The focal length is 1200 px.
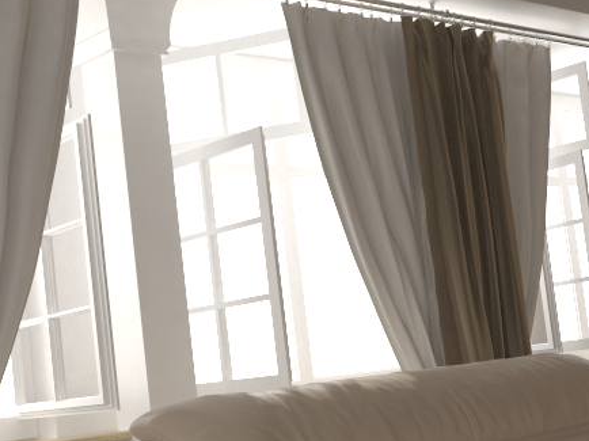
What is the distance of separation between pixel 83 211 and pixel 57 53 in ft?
1.63

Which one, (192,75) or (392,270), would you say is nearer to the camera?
(392,270)

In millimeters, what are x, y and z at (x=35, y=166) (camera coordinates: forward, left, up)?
(3385, 726, 152)

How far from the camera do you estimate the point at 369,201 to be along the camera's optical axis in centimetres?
430

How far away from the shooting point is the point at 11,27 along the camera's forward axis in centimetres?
340

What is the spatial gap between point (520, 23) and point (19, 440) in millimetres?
2719

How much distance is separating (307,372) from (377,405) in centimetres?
196

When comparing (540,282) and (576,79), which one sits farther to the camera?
(576,79)

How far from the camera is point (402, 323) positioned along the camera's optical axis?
169 inches

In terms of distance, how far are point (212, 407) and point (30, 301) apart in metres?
1.53

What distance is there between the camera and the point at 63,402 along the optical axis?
3.82m

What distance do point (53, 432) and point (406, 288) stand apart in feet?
4.41

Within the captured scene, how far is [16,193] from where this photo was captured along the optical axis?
338cm

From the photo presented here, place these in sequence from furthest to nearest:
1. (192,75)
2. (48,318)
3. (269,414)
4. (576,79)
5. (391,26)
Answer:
1. (576,79)
2. (192,75)
3. (391,26)
4. (48,318)
5. (269,414)

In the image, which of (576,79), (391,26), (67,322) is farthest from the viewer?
(576,79)

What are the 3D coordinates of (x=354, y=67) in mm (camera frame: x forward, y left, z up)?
(4393, -219, 557)

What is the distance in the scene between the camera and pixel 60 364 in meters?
3.89

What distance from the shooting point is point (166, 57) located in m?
4.71

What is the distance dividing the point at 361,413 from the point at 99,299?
3.25 ft

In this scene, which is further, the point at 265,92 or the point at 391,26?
the point at 265,92

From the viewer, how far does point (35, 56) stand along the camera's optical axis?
350cm

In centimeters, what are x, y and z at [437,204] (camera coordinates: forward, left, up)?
(445, -53, 6)

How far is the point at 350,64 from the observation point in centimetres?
439
